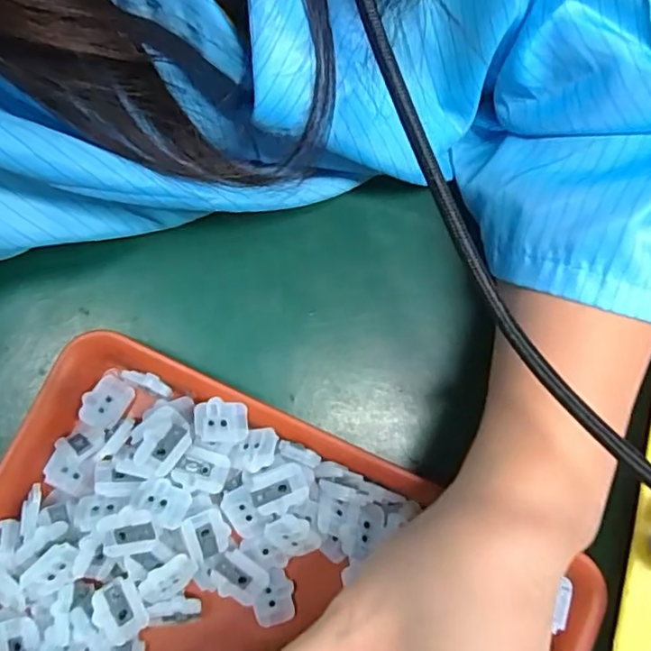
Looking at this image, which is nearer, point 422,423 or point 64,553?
point 64,553

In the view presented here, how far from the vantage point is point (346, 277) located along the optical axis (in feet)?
0.87

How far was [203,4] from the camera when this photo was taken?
0.17 meters

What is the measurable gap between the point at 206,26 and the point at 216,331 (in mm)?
124

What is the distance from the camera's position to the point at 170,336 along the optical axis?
258 mm

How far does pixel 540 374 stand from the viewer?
163 millimetres

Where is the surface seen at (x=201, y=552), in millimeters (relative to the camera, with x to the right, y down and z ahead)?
(-48, 89, 227)

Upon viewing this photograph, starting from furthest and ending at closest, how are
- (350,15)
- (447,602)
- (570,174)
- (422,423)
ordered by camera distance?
(422,423), (570,174), (350,15), (447,602)

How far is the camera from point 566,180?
21.4cm

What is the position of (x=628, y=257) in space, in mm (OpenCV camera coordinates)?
(103, -23, 197)

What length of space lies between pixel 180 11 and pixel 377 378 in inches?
6.25

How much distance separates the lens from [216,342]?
25.7cm

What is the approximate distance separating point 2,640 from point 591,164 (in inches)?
11.23

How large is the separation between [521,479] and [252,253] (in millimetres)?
149

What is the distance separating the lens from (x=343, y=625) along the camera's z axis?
16.9cm

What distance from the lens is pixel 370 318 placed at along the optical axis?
10.34 inches

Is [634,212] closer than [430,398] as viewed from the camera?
Yes

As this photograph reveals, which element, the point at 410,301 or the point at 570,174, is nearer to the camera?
the point at 570,174

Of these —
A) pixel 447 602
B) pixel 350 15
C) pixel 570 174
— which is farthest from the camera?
pixel 570 174

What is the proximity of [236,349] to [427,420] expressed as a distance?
0.294 ft

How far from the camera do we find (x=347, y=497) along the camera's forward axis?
22.3 cm

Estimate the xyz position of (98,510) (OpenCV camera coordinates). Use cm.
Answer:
(-8.7, 7.1, 22.3)

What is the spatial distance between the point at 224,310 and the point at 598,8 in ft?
0.60
